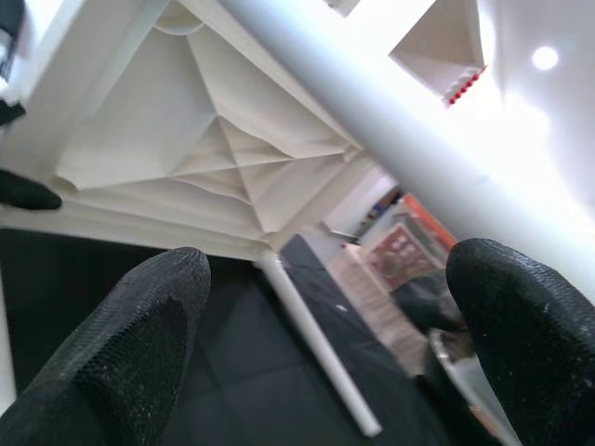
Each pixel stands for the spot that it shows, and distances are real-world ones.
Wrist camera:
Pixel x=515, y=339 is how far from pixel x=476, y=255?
approx. 2.2 cm
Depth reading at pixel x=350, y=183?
approx. 66.5 cm
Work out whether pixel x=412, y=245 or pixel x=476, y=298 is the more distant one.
pixel x=412, y=245
